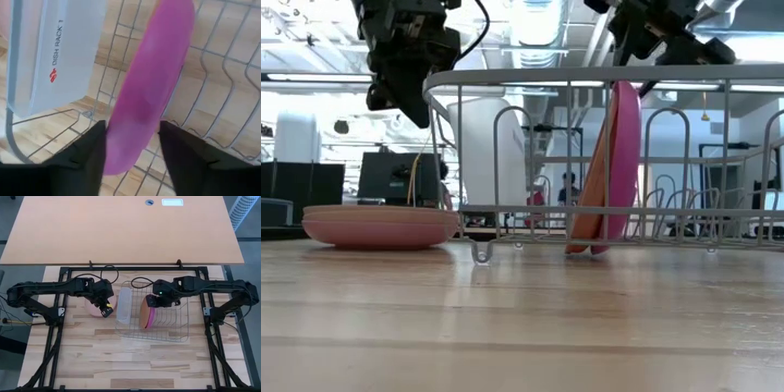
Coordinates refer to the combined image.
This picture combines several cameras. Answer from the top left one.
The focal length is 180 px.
Q1. What's the camera's distance to the magenta plate at x=151, y=87?
A: 9.1 inches
B: 4.5 inches
A1. B

Q2. How far left or right of the fingertips is the magenta plate at x=151, y=87 (inches)?
A2. 0.4 inches right.

